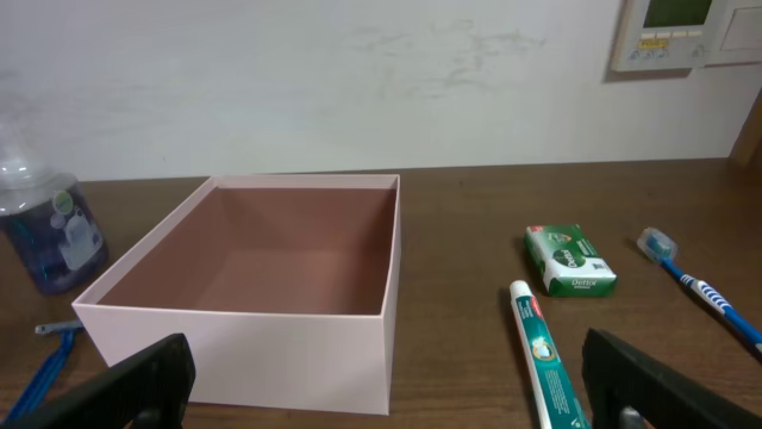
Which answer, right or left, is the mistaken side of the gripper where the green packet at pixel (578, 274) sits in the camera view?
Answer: Left
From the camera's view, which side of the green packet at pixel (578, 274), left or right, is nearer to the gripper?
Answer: Left
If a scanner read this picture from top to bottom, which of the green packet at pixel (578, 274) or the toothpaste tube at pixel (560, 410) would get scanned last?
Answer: The toothpaste tube
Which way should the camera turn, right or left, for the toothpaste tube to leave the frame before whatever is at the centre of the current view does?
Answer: Left
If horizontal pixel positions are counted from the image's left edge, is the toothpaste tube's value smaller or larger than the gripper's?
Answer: Larger
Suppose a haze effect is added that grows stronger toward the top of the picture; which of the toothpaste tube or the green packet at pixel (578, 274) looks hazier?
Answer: The green packet
